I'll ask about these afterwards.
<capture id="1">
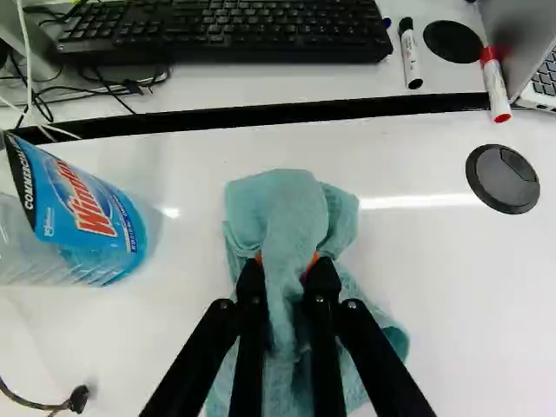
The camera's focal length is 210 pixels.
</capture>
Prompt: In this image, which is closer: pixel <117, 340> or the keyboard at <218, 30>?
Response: Pixel <117, 340>.

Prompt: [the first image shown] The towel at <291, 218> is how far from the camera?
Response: About 134 millimeters.

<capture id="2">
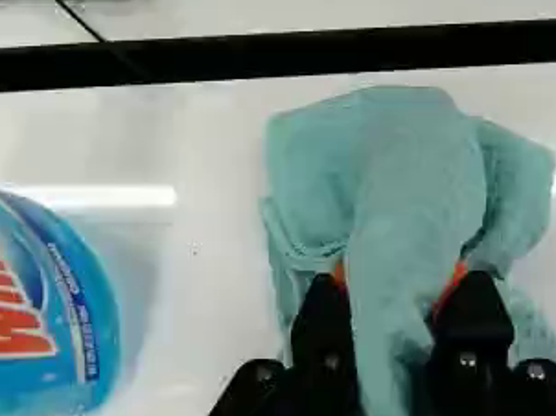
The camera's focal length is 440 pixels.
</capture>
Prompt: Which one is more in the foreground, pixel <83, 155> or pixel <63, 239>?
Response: Pixel <63, 239>.

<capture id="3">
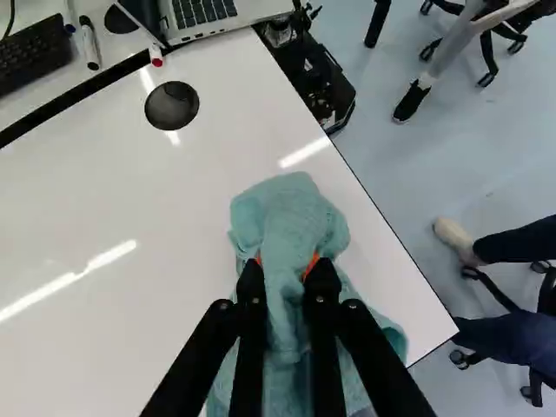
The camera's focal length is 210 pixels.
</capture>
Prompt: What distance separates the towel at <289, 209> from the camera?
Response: About 141 millimeters.

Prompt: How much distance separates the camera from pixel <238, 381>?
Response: About 87 millimeters.

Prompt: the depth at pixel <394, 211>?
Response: About 1106 millimeters.

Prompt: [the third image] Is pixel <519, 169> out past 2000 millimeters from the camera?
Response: No.

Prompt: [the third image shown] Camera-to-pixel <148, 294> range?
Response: About 286 millimeters.

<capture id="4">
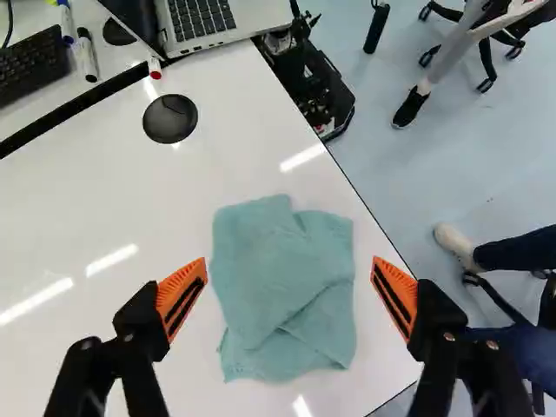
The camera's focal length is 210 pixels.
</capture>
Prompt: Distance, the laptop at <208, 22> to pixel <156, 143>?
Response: About 227 millimeters.

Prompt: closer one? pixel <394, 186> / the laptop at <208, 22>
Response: The laptop at <208, 22>.

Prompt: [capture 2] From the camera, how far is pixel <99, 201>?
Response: About 259 millimeters.

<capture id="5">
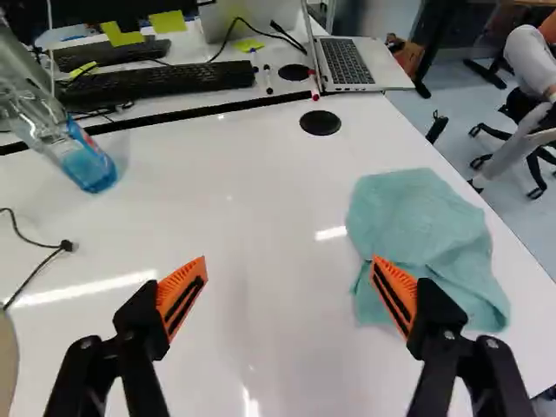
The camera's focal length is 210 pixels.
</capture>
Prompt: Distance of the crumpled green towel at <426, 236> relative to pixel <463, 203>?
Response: About 83 millimeters.

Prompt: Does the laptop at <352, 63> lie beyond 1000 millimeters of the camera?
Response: No.

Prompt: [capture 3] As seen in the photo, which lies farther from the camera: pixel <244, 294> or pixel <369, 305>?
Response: Pixel <369, 305>.

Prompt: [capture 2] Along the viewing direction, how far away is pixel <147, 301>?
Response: About 237 millimeters.

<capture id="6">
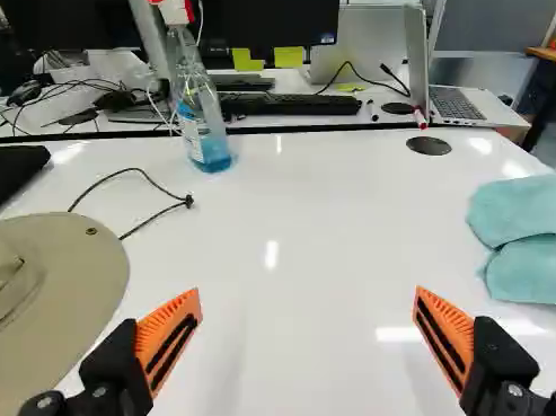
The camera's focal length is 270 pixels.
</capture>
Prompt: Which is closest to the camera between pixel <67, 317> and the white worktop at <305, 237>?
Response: Pixel <67, 317>.

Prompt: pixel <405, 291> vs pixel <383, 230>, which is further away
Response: Pixel <383, 230>.

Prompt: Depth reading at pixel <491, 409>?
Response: About 84 millimeters.

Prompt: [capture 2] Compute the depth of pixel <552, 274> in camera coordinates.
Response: About 189 millimeters.

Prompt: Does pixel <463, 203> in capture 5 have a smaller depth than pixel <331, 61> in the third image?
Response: Yes.

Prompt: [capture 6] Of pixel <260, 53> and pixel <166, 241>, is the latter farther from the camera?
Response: No.

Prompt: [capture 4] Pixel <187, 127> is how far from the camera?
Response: About 332 millimeters.

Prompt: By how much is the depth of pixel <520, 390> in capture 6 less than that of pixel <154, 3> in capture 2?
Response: 192 millimeters.

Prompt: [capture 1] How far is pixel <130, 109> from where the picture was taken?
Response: About 260 millimeters.

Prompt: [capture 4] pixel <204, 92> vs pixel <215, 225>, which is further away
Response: Pixel <204, 92>.

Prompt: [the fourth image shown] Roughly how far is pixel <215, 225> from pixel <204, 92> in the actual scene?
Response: About 229 millimeters.

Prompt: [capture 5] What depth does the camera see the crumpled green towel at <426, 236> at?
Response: About 243 millimeters.

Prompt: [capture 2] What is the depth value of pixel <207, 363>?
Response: About 221 millimeters.

